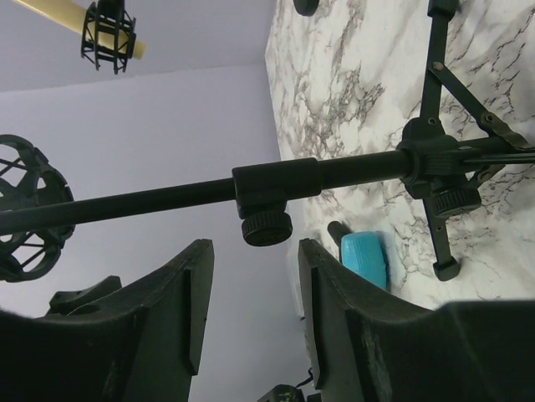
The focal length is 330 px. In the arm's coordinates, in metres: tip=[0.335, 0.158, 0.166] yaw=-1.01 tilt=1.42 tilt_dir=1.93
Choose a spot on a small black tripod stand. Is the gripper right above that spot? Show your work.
Small black tripod stand: pixel (430, 161)
Spot straight below the gripper: (263, 245)
Offset right in the picture ≈ -0.014 m, after correcting for the viewing angle (in raw pixels, the point is right of the landing spot)
Offset up in the picture ≈ 0.028 m
Picture right, in the arm's axes = (cos(yaw), sin(yaw)) = (cos(-1.01), sin(-1.01)) = (0.532, -0.847)
Picture up, in the arm's axes = (-sin(yaw), cos(yaw)) = (0.847, 0.532)
Move = offset right × picture right + offset up × picture up = -0.014 × (0.532, -0.847) + 0.028 × (0.847, 0.532) = (0.016, 0.027) m
Goal = tip + move = (0.335, 0.158) + (0.016, 0.027) = (0.351, 0.185) m
Length of the move = √(0.016² + 0.027²) = 0.031 m
Lined up (within 0.02 m)? 0.031 ≥ 0.02, so no
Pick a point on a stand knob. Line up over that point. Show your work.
Stand knob: pixel (266, 228)
Spot straight below the gripper: (263, 245)
Offset right in the picture ≈ 0.003 m
Offset up in the picture ≈ 0.014 m
Picture right, in the arm's axes = (cos(yaw), sin(yaw)) = (cos(-1.01), sin(-1.01)) = (0.532, -0.847)
Picture up, in the arm's axes = (-sin(yaw), cos(yaw)) = (0.847, 0.532)
Move = offset right × picture right + offset up × picture up = 0.003 × (0.532, -0.847) + 0.014 × (0.847, 0.532) = (0.013, 0.005) m
Goal = tip + move = (0.335, 0.158) + (0.013, 0.005) = (0.348, 0.163) m
Length of the move = √(0.013² + 0.005²) = 0.014 m
Lined up before moving (within 0.02 m)? 0.014 < 0.02, so yes
